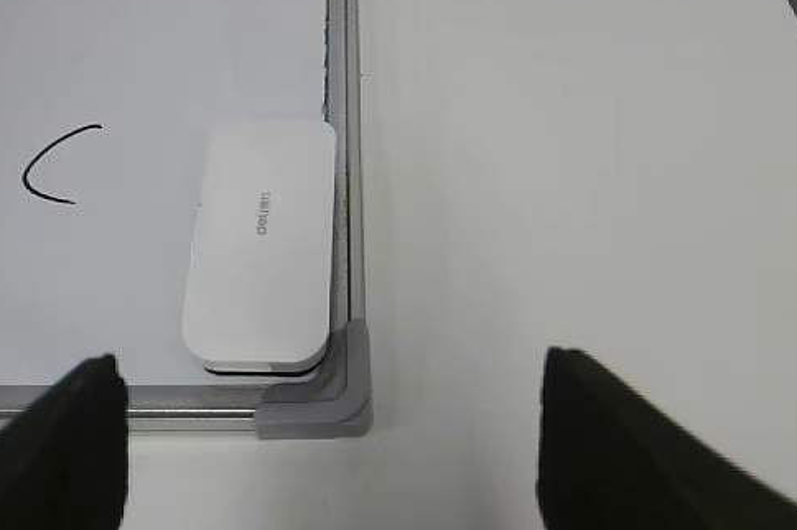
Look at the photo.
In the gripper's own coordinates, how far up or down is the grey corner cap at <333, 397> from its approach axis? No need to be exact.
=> Down 13 centimetres
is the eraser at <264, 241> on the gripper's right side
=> Nope
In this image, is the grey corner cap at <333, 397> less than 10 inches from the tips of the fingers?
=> Yep
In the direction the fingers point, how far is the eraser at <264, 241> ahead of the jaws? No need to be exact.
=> 23 centimetres
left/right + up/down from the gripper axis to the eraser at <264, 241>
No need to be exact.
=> Left 3 centimetres and down 8 centimetres
